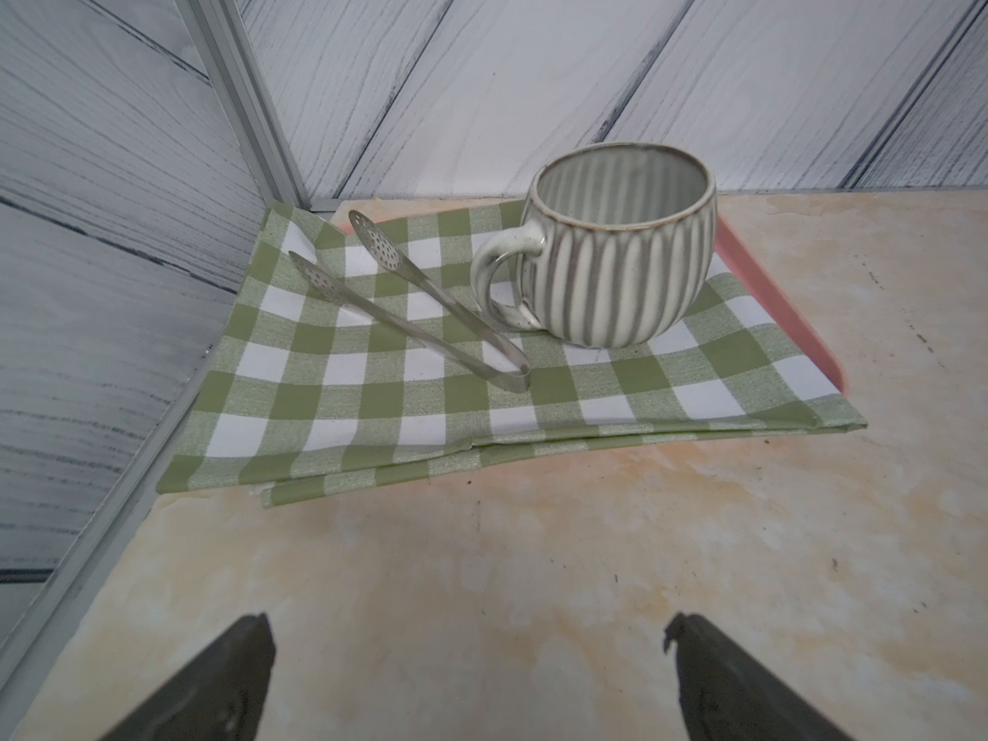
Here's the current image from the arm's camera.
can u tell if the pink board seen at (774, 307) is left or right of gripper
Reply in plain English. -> Right, I think.
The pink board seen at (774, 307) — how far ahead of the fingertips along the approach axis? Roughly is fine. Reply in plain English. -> Roughly 169 millimeters.
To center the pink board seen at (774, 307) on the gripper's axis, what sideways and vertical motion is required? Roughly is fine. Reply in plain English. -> It's 182 millimeters right and 21 millimeters up.
